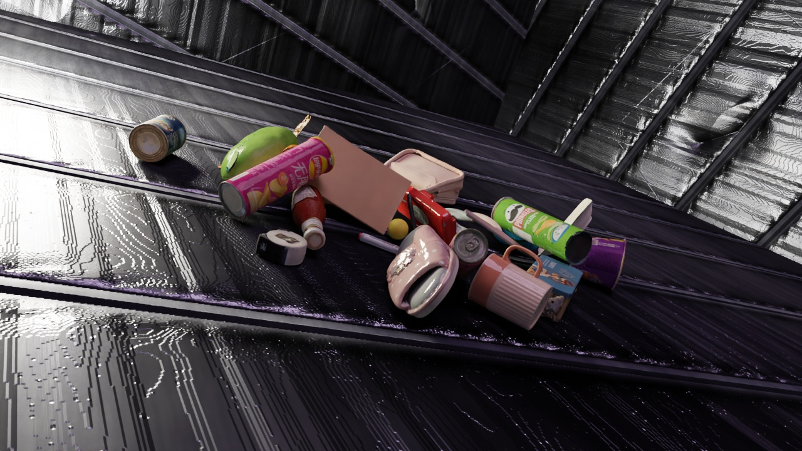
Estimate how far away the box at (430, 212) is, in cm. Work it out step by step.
Edge pixels: (403, 197), (456, 230)
Physical size across the line of sight: about 12.9 cm
Size in pixels = sqrt((456 - 403)^2 + (230 - 197)^2) = 62 px
Focal length: about 570 px
Depth = focal length * physical size / size in pixels = 570 * 12.9 / 62 = 118.6 cm
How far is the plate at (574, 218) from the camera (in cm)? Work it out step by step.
Edge pixels: (589, 198), (541, 254)
Physical size across the line of sight: about 16.0 cm
Size in pixels = sqrt((589 - 541)^2 + (254 - 198)^2) = 74 px
Depth = focal length * physical size / size in pixels = 570 * 16.0 / 74 = 123.2 cm
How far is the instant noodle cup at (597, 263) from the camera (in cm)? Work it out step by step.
Edge pixels: (623, 239), (603, 286)
Physical size across the line of sight: about 10.8 cm
Size in pixels = sqrt((623 - 603)^2 + (286 - 239)^2) = 51 px
Depth = focal length * physical size / size in pixels = 570 * 10.8 / 51 = 120.7 cm
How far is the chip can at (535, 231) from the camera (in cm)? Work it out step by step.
Edge pixels: (496, 202), (590, 249)
Physical size across the line of sight: about 21.6 cm
Size in pixels = sqrt((590 - 496)^2 + (249 - 202)^2) = 105 px
Depth = focal length * physical size / size in pixels = 570 * 21.6 / 105 = 117.3 cm
